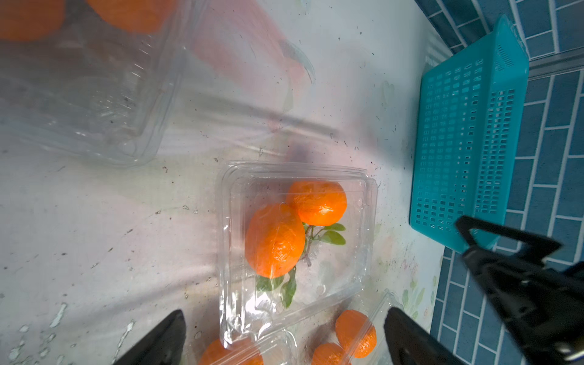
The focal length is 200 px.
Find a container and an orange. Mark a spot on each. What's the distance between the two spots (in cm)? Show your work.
Container: pixel (254, 185), depth ≈ 21.5 cm
Orange: pixel (317, 199), depth ≈ 20.1 cm
Gap in the image plane ≈ 6.5 cm
Depth gap = 21.5 - 20.1 = 1.4 cm
Total distance = √(gap in the image plane² + depth gap²) = √(6.5² + 1.4²) = 6.6 cm
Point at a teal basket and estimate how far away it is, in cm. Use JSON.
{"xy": [473, 89], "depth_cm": 31.5}
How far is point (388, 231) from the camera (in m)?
0.388
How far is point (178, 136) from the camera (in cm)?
17.1
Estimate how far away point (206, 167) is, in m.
0.186
